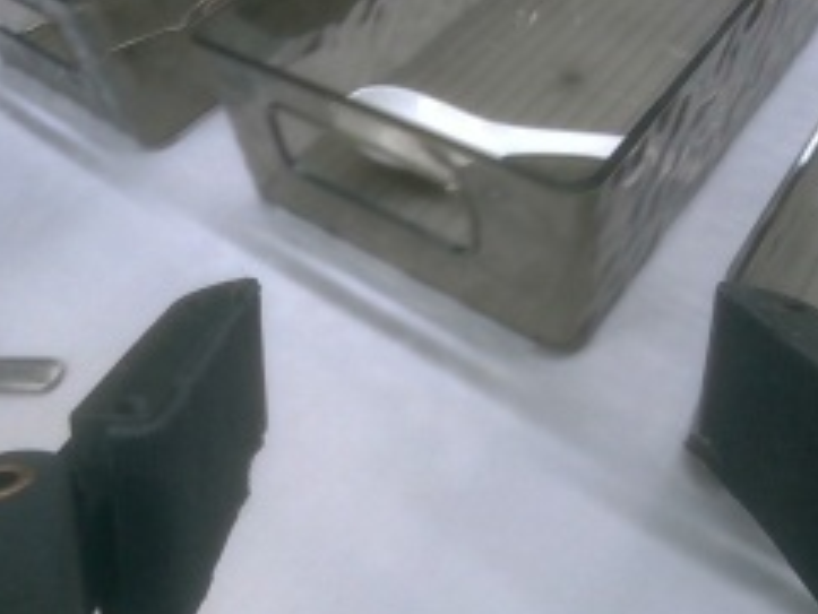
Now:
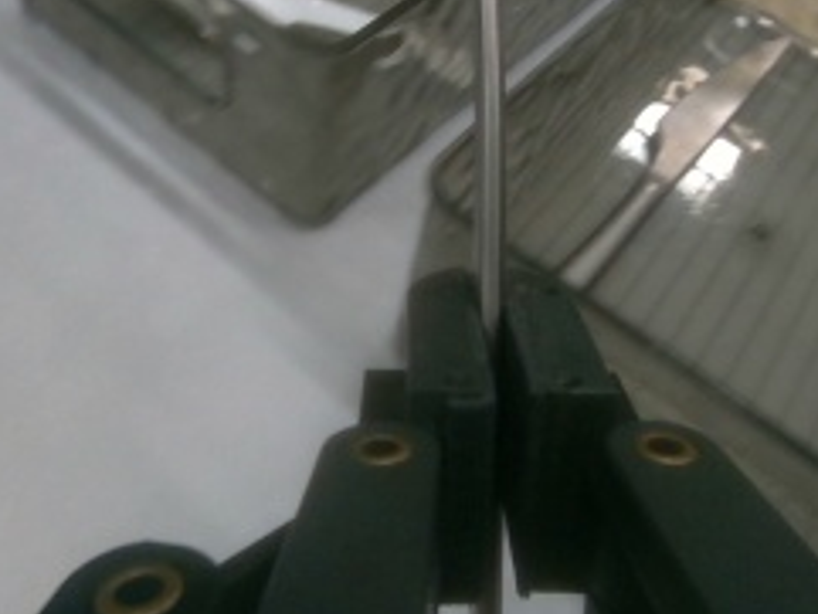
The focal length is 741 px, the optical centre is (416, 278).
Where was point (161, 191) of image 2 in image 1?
[416, 342]
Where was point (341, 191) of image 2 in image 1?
[595, 312]
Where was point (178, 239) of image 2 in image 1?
[443, 386]
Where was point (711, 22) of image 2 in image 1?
out of view
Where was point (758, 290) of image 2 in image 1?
out of view
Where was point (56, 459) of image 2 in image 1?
out of view
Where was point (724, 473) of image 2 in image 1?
on the gripper
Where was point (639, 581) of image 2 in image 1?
on the gripper
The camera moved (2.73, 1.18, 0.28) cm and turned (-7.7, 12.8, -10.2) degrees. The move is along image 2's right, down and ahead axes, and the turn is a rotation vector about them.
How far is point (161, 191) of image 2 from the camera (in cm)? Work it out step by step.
Match in image 1: (416, 342)
Lens distortion: small
Without the rotation = (416, 342) rotated by (7.7, -12.8, 10.2) degrees = (246, 227)
Disparity in x = 246 - 161 = 85 px
Pixels from centre = 246 - 416 = -170 px
Depth = (focal length · move right - pixels from centre · move ahead) / disparity = (741 · 2.73 - (-170) · 0.28) / 85 = (2022.93 - (-47.6)) / 85 = 2070.53 / 85 = 24.4 cm
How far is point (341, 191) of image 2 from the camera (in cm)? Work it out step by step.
Match in image 1: (595, 312)
Lens distortion: small
Without the rotation = (595, 312) rotated by (7.7, -12.8, 10.2) degrees = (427, 229)
Disparity in x = 427 - 341 = 86 px
Pixels from centre = 427 - 416 = 11 px
Depth = (focal length · move right - pixels from centre · move ahead) / disparity = (741 · 2.73 - 11 · 0.28) / 86 = (2022.93 - 3.08) / 86 = 2019.85 / 86 = 23.5 cm
